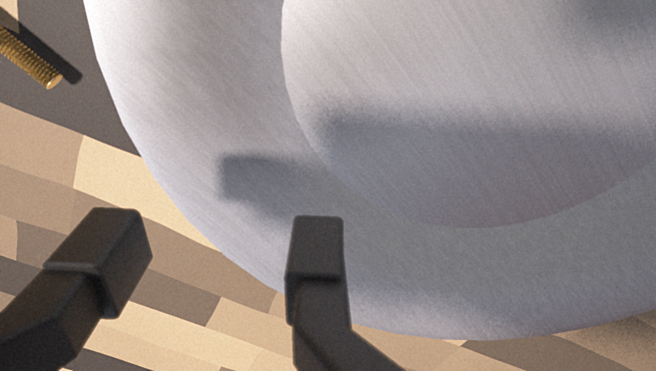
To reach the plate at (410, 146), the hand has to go right.
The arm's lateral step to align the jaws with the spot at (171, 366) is 5.8 centimetres left.
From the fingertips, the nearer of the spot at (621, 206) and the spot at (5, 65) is the spot at (5, 65).
